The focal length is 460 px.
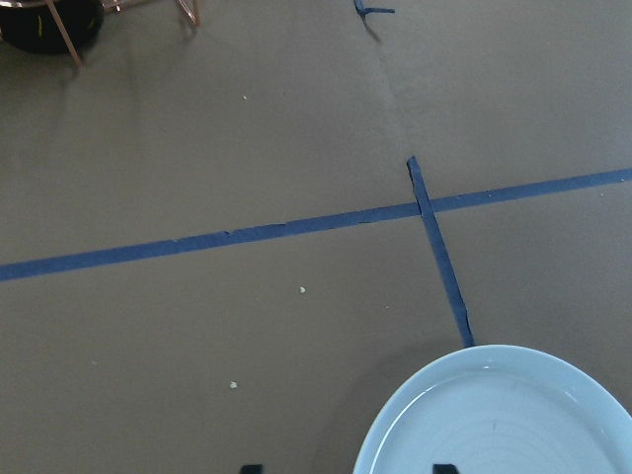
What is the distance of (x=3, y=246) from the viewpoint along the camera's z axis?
0.888 feet

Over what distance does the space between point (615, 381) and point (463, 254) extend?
0.130 meters

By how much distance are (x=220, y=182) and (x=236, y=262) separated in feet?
0.187

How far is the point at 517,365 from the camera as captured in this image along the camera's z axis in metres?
0.285

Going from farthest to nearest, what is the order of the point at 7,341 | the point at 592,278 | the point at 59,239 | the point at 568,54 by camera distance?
the point at 568,54 > the point at 592,278 > the point at 59,239 > the point at 7,341

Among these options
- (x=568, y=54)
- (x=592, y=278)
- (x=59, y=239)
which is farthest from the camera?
(x=568, y=54)

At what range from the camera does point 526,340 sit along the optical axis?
0.997 ft

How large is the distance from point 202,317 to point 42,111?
0.583ft

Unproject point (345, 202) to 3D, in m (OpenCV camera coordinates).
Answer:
(0.020, -0.025, 0.317)

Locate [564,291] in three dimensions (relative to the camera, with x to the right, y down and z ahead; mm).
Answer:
(172, 37, 317)

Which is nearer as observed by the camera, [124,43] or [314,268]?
[314,268]

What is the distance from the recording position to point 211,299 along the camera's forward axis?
0.915 ft

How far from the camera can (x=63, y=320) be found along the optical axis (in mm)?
262

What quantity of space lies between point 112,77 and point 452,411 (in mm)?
317

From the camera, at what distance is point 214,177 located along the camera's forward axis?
12.12 inches

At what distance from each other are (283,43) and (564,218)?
9.82 inches

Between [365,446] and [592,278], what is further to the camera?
[592,278]

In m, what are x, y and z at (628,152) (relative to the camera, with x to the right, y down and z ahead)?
(0.253, -0.070, 0.369)

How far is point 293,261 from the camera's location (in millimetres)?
298

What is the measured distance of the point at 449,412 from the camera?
27.6cm

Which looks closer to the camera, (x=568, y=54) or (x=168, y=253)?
(x=168, y=253)

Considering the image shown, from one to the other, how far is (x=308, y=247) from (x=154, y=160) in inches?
4.64

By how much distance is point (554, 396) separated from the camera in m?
0.285
